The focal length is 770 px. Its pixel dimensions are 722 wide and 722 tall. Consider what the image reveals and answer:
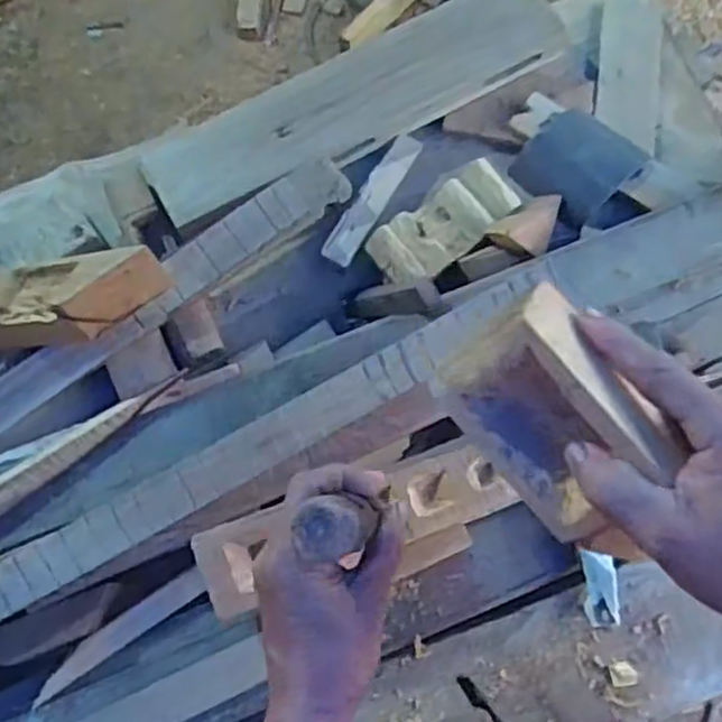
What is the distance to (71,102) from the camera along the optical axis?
66.15 inches

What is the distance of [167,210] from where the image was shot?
2.545 feet

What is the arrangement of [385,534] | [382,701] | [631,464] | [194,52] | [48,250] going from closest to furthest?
[631,464], [385,534], [382,701], [48,250], [194,52]

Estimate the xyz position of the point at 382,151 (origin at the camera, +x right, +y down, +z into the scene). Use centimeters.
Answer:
(2.3, -21.9, 80.8)

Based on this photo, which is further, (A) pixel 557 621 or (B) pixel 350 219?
(B) pixel 350 219

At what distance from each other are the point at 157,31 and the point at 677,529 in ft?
5.825

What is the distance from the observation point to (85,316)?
652 millimetres

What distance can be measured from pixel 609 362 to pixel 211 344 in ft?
1.555

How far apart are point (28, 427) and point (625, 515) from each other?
57.6 cm

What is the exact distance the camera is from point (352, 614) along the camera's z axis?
38.5 cm

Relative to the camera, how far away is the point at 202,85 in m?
1.677

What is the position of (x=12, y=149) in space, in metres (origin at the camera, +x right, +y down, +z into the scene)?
(-0.745, -0.452, 1.648)

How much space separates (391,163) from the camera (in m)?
0.802

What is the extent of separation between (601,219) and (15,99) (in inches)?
56.50

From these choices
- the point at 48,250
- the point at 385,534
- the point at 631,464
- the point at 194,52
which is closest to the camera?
the point at 631,464

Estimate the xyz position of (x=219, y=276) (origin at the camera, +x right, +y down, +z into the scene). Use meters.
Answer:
(-0.135, -0.081, 0.734)

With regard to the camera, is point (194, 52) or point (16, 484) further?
point (194, 52)

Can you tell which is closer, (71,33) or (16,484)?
(16,484)

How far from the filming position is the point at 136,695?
626 millimetres

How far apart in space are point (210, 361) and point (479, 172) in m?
0.329

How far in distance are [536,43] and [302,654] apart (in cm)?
69.9

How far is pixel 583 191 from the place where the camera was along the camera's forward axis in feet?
2.598

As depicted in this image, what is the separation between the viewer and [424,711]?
617mm
